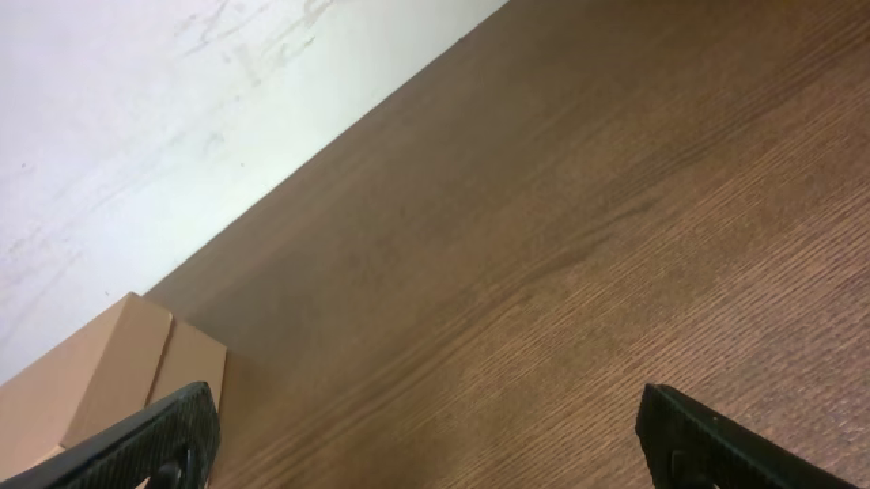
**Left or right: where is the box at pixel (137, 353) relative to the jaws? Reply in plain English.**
Confirmed: left.

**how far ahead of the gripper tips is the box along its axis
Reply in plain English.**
189 mm from the fingertips.

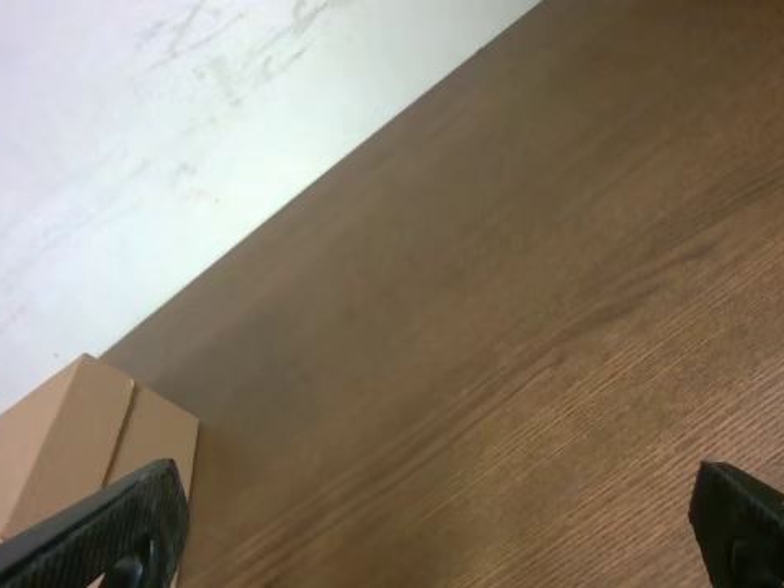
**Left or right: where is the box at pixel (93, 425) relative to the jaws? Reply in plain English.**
Confirmed: left.

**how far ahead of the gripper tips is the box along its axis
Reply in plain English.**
192 mm from the fingertips.

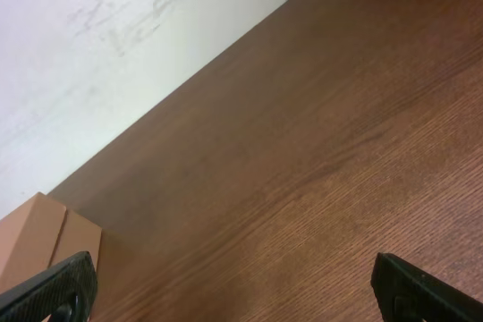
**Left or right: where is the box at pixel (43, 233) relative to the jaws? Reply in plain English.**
Confirmed: left.

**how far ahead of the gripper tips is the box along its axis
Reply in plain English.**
189 mm from the fingertips.

